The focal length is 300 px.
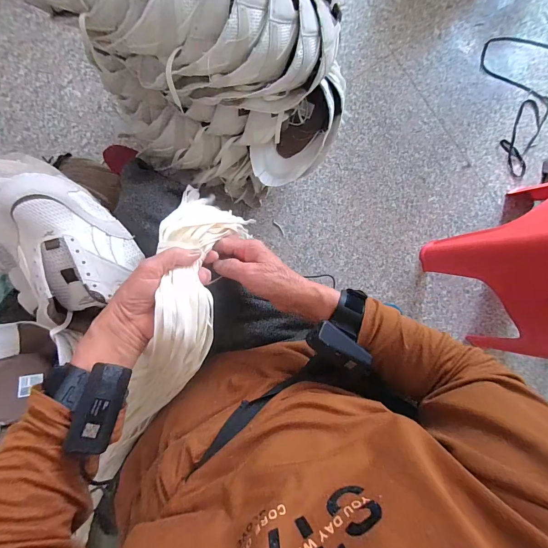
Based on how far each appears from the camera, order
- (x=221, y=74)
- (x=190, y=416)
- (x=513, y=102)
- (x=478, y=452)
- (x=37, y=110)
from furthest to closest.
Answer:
(x=513, y=102) > (x=37, y=110) > (x=221, y=74) > (x=190, y=416) > (x=478, y=452)

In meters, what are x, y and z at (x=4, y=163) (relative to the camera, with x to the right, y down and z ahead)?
(-0.374, -0.153, 0.407)

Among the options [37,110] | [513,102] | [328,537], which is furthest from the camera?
[513,102]

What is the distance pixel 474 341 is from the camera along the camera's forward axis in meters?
0.860

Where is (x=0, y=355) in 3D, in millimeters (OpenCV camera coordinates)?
(-366, 109, 394)

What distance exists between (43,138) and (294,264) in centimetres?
76.3

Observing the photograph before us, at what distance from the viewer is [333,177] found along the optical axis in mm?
881

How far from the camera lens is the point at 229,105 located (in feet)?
1.552

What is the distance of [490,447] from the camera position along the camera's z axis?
0.218 metres

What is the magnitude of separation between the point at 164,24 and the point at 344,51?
28.69 inches

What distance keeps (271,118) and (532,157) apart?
2.927 ft

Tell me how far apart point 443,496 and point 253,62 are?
0.470 m

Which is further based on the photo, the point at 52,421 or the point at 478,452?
the point at 52,421

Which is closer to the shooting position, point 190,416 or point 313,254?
point 190,416

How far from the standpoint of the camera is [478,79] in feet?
3.033

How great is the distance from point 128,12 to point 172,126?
210mm

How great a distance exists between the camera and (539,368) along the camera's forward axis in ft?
3.012

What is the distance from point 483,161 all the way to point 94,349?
3.605 feet

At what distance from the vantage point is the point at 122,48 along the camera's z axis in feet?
1.258

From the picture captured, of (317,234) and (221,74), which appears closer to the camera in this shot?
(221,74)

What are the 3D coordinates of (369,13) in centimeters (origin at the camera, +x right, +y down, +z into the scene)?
(28.5, -78.1, 89.3)

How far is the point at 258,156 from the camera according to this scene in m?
0.579

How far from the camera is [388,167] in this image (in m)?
0.892
